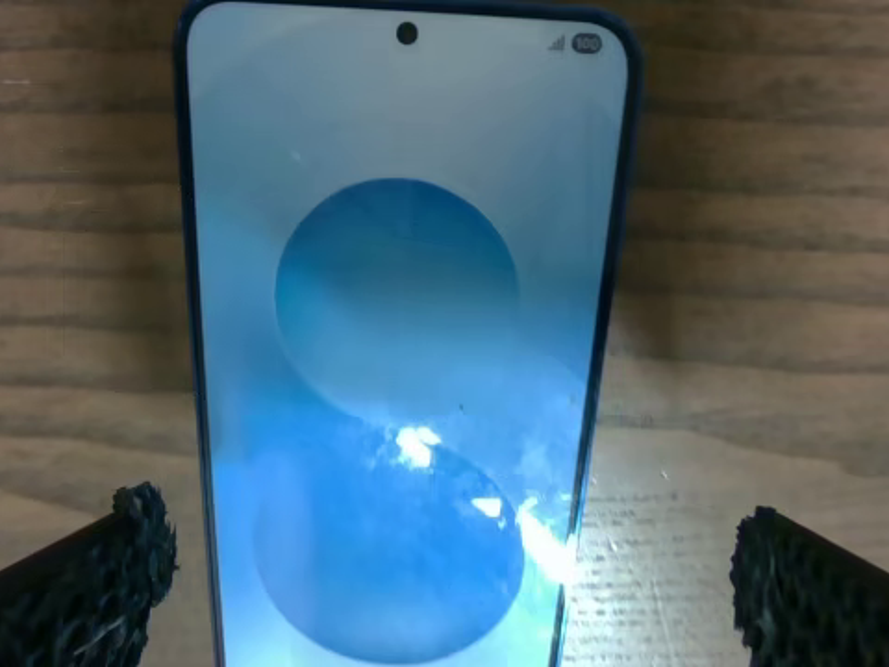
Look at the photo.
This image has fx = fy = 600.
finger alignment to the phone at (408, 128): left: 6 mm and up: 59 mm
fingertip advance needed to reach the phone: 30 mm
